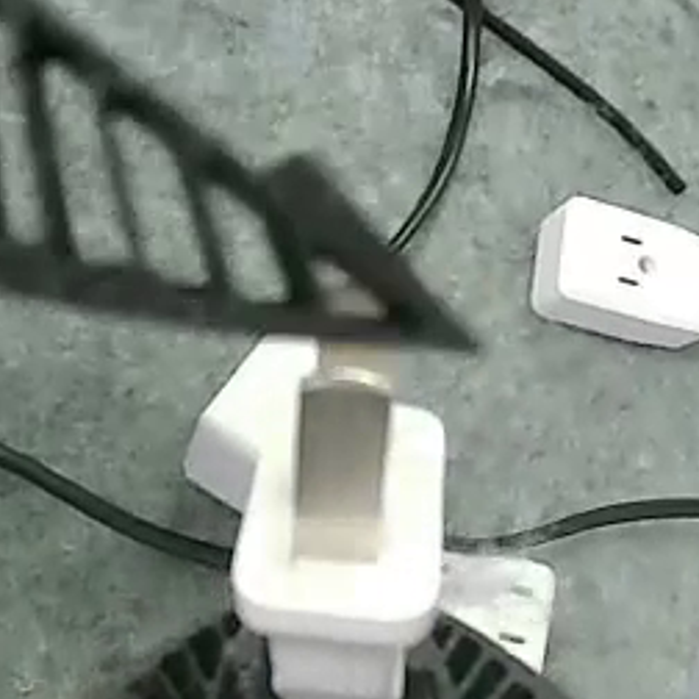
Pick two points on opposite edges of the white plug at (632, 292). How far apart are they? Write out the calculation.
True span ≈ 3.3 cm
Opposite edges: (621, 336), (651, 221)
Span in the image = √((651 − 621)² + (336 − 221)²) = 119 px
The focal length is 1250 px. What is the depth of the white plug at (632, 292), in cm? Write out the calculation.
Distance = focal length × true span / span in the image = 1250 × 3.3 / 119 = 34.7 cm
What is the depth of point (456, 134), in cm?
34.7
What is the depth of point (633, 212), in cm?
36.6
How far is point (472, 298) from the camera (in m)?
0.339
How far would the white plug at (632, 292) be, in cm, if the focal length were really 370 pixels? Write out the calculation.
Distance = focal length × true span / span in the image = 370 × 3.3 / 119 = 10.3 cm
